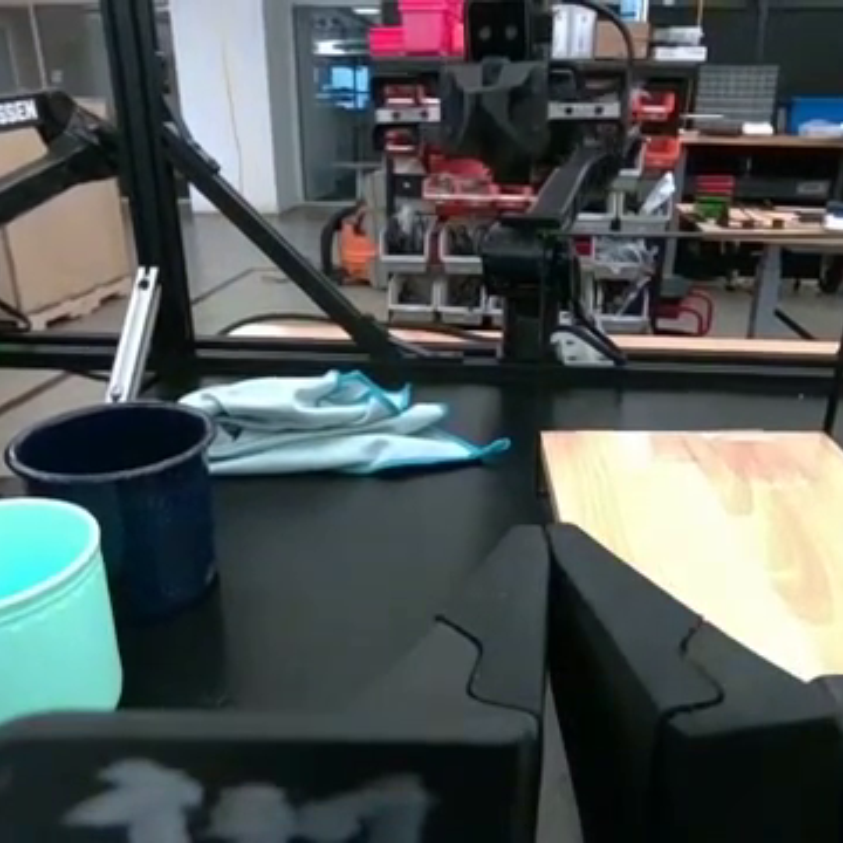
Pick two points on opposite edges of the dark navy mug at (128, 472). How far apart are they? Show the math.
Real size: about 12.0 cm
Edges: (82, 408), (209, 585)
Size in pixels = sqrt((209 - 82)^2 + (585 - 408)^2) = 218 px
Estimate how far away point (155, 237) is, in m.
0.727
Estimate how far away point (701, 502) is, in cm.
42.9
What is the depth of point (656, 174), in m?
2.446
